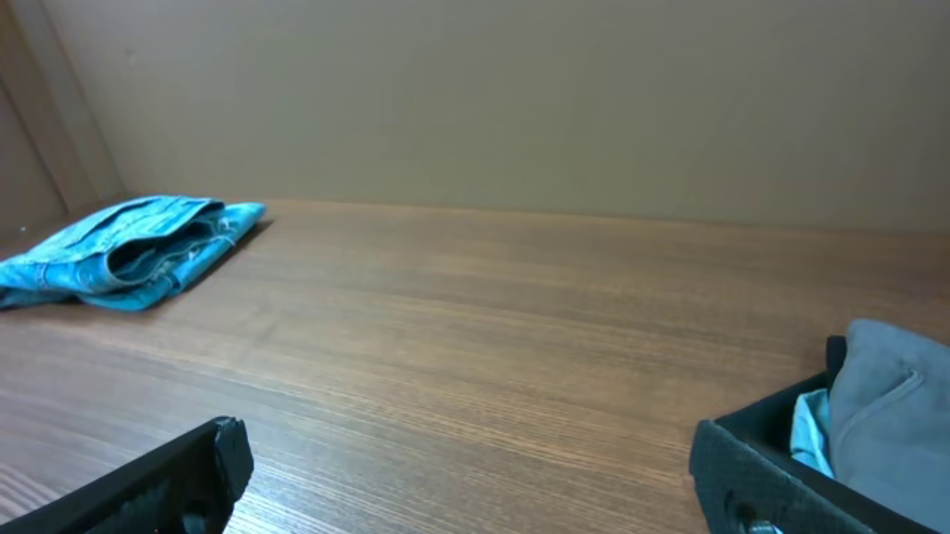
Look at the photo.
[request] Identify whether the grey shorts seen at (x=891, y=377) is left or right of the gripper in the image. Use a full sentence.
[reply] To grasp the grey shorts seen at (x=891, y=377), the jaws have to slide right.
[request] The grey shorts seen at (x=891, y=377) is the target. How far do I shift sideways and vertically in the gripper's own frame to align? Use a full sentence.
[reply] In the gripper's frame, pointing the fingers straight at the grey shorts seen at (x=891, y=377) calls for a shift of 24.5 centimeters right and 10.5 centimeters down.
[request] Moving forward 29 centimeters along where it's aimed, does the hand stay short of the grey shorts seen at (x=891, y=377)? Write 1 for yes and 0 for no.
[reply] 0
